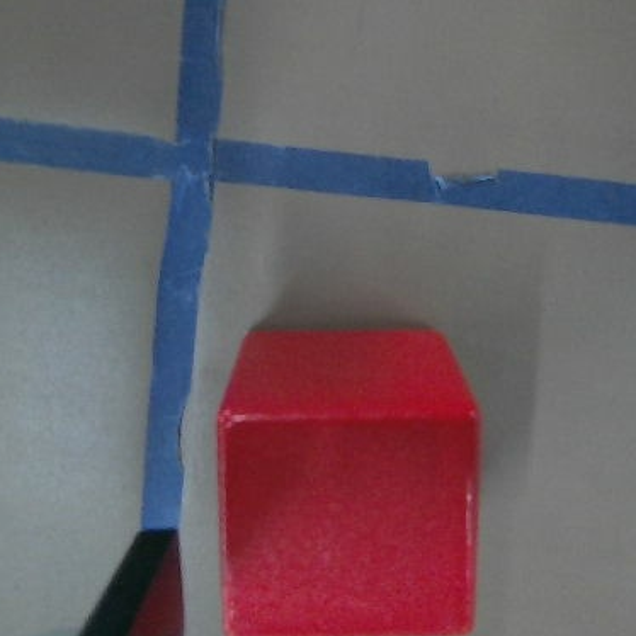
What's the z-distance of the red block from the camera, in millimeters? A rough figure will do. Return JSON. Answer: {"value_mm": 148}
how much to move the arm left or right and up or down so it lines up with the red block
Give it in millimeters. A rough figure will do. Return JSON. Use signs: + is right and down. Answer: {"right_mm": -14, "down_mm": -27}
